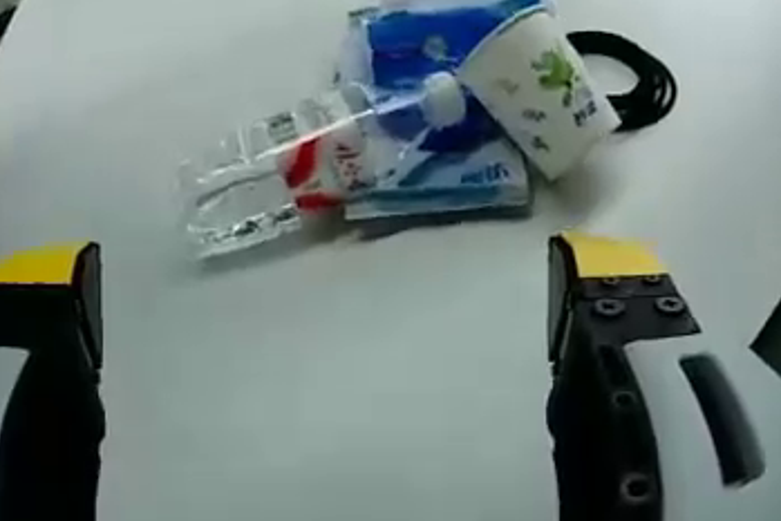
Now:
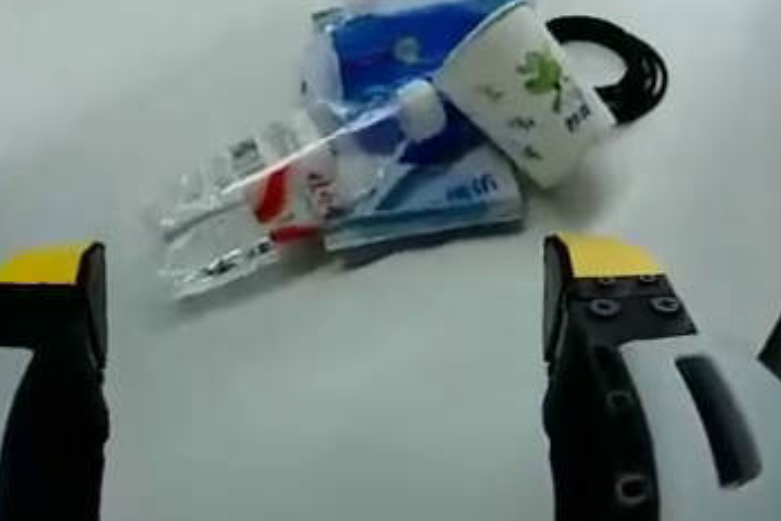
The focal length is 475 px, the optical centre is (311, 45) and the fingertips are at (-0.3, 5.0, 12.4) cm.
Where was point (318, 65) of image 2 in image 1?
[352, 57]
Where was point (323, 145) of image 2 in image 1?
[352, 122]
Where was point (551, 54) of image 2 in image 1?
[565, 55]
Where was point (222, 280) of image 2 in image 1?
[247, 242]
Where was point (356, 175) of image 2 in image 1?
[380, 154]
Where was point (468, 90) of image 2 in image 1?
[489, 84]
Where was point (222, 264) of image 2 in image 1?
[249, 226]
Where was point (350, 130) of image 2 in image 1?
[377, 112]
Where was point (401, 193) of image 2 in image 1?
[420, 175]
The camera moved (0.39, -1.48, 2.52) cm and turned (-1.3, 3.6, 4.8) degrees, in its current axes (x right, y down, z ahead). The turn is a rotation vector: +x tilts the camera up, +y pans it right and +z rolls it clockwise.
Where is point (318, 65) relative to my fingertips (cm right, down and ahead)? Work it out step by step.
In image 1: (352, 57)
Lens distortion: small
With the camera's turn undone = (352, 57) rotated by (1.3, -3.6, -4.8) degrees = (322, 44)
Parallax in y = 44 − 65 = -21 px
Pixels from centre = 44 − 45 = -1 px
Depth = (focal length × move down − pixels from centre × move ahead) / parallax = (475 × (-1.48) − (-1) × 2.52) / (-21) = (-703 − (-2.52)) / (-21) = -700.48 / (-21) = 33.4 cm
Right of the camera = (x − centre x) × depth / focal length = (318 − 311) × 33.4 / 475 = 0.5 cm
Down from the camera = (y − centre y) × depth / focal length = (65 − 45) × 33.4 / 475 = 1.4 cm
Offset = (right, down, depth) − fingertips = (0.5, 1.4, 33.4) − (-0.3, 5.0, 12.4) = (0.8, -3.6, 21.0) cm
Would the fingertips close on that exact spot? no
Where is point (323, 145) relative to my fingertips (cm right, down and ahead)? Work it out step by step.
In image 1: (352, 122)
Lens distortion: small
With the camera's turn undone = (352, 122) rotated by (1.3, -3.6, -4.8) degrees = (328, 108)
Parallax in y = 108 − 145 = -37 px
Pixels from centre = 108 − 45 = 63 px
Depth = (focal length × move down − pixels from centre × move ahead) / parallax = (475 × (-1.48) − 63 × 2.52) / (-37) = (-703 − 158.76) / (-37) = -861.76 / (-37) = 23.3 cm
Right of the camera = (x − centre x) × depth / focal length = (323 − 311) × 23.3 / 475 = 0.6 cm
Down from the camera = (y − centre y) × depth / focal length = (145 − 45) × 23.3 / 475 = 4.9 cm
Offset = (right, down, depth) − fingertips = (0.6, 4.9, 23.3) − (-0.3, 5.0, 12.4) = (0.9, -0.1, 10.9) cm
Would the fingertips close on that exact spot? no
